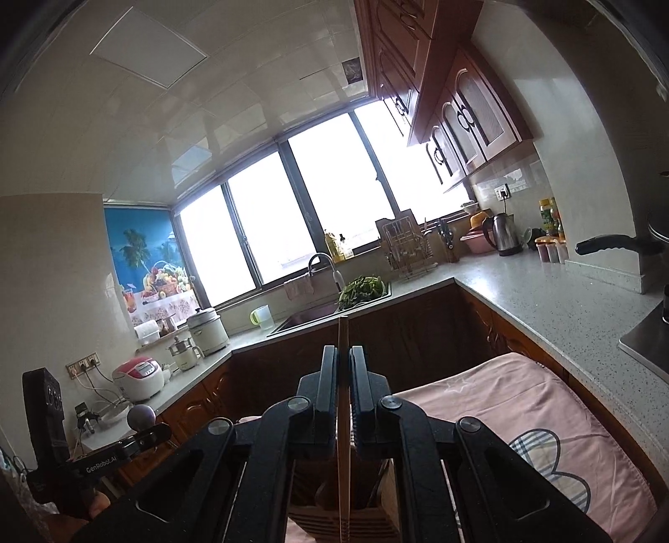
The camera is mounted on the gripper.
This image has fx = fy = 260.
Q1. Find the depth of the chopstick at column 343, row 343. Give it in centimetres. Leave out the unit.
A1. 12.9

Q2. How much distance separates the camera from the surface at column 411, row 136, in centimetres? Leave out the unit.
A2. 146.0

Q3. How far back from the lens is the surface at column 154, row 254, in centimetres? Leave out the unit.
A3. 187.5

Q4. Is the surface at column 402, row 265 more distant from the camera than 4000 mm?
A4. no

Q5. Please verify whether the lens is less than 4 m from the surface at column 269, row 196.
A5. yes

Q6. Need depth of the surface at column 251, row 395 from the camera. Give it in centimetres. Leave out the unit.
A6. 156.6

